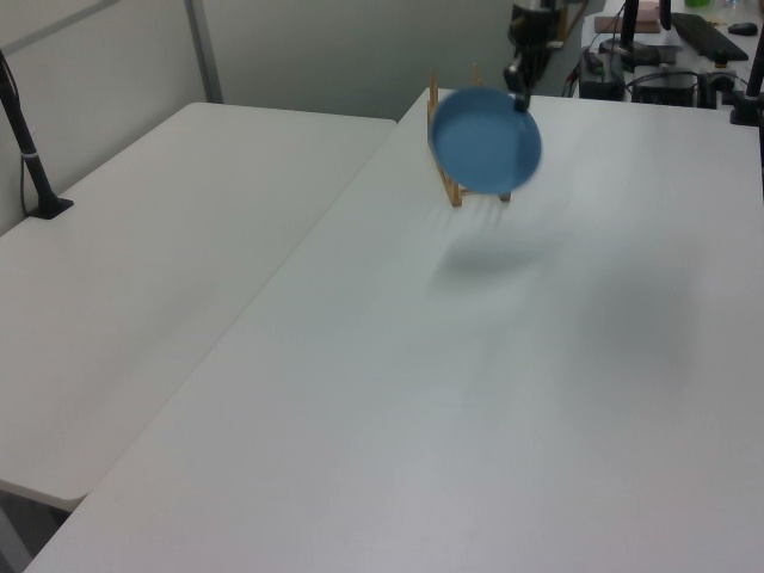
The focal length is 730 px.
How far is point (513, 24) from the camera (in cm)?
113.7
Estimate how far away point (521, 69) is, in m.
1.176
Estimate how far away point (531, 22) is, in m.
1.113
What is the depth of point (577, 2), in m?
0.979
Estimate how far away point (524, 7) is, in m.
1.098
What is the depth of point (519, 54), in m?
1.154
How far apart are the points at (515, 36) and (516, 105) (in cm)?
12.7
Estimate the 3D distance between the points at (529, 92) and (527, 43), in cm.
9.9
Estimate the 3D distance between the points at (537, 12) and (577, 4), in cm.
12.1
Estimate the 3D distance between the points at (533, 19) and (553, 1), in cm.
4.0
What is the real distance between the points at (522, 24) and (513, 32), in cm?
2.3
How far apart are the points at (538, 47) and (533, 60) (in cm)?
3.0
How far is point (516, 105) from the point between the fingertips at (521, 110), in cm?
2.1
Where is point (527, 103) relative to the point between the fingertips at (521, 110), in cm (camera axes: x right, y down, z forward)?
0.6, -0.7, -2.1
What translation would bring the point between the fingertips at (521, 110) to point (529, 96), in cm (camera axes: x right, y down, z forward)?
1.0, -1.9, -2.2
